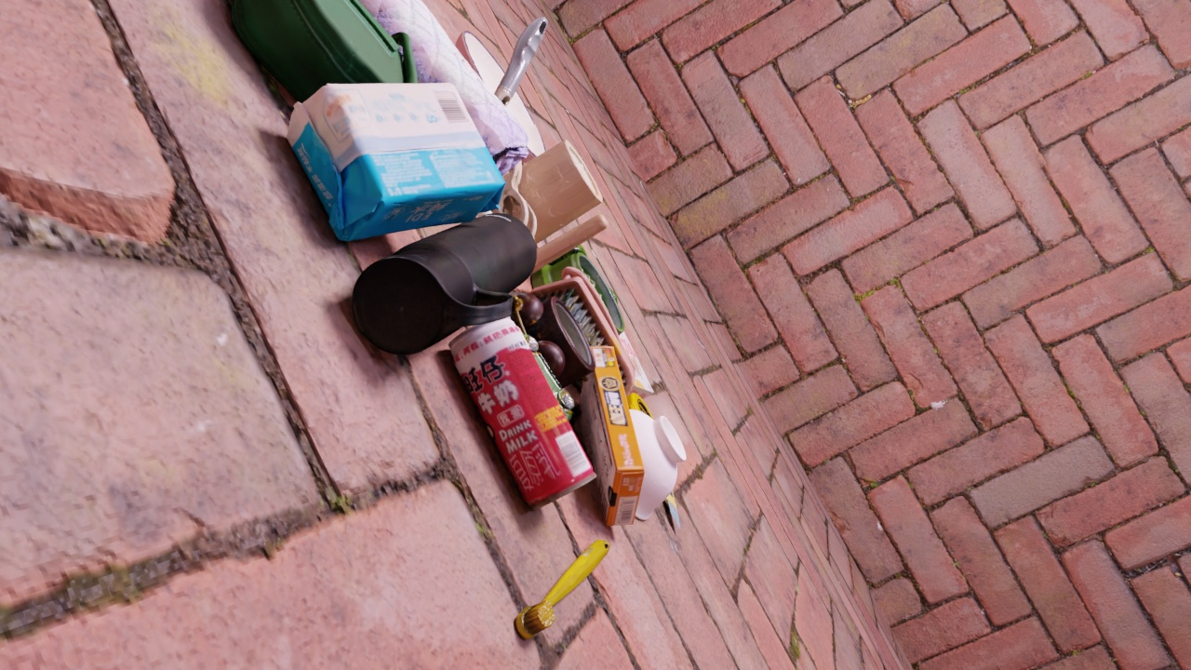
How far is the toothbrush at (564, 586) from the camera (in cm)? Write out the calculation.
Opposite edges: (518, 635), (609, 546)
Actual size across the line of sight ~ 8.7 cm
Size in pixels = sqrt((609 - 518)**2 + (635 - 546)**2) = 127 px
Focal length ~ 850 px
Depth = focal length * actual size / size in pixels = 850 * 8.7 / 127 = 58.2 cm
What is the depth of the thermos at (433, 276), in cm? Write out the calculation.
Opposite edges: (355, 321), (536, 249)
Actual size across the line of sight ~ 14.0 cm
Size in pixels = sqrt((536 - 355)**2 + (321 - 249)**2) = 195 px
Depth = focal length * actual size / size in pixels = 850 * 14.0 / 195 = 61.0 cm
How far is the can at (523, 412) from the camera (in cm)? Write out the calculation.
Opposite edges: (477, 324), (566, 494)
Actual size across the line of sight ~ 13.6 cm
Size in pixels = sqrt((566 - 477)**2 + (494 - 324)**2) = 192 px
Depth = focal length * actual size / size in pixels = 850 * 13.6 / 192 = 60.2 cm
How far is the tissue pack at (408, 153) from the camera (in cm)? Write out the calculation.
Opposite edges: (299, 161), (495, 163)
Actual size across the line of sight ~ 13.3 cm
Size in pixels = sqrt((495 - 299)**2 + (163 - 161)**2) = 196 px
Depth = focal length * actual size / size in pixels = 850 * 13.3 / 196 = 57.7 cm
